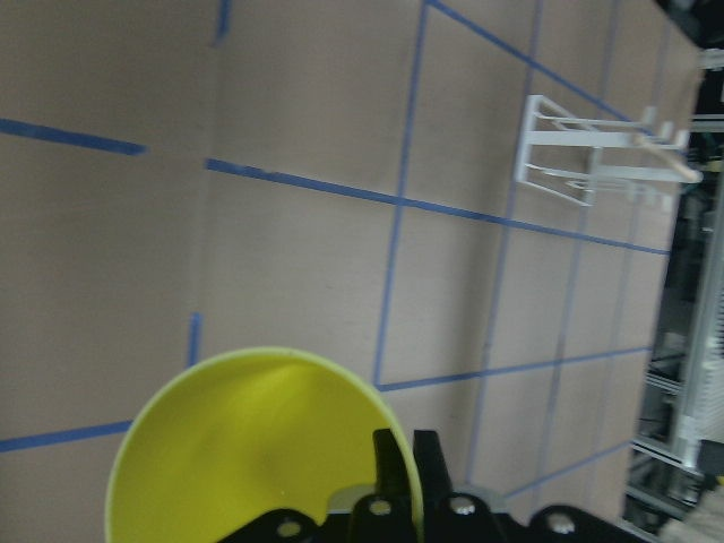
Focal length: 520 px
The scene depth at the spot at (316, 440) is 20.1 centimeters.
The scene depth at the spot at (286, 421) is 19.9 centimeters.
The scene depth at the spot at (267, 334) is 54.5 centimeters.
The scene depth at the spot at (134, 497) is 14.9 centimeters.
The scene depth at the spot at (164, 476) is 16.0 centimeters.
The scene depth at the spot at (592, 51) is 86.9 centimeters.
The distance from the spot at (286, 421) to the spot at (164, 476) is 5.1 centimeters.
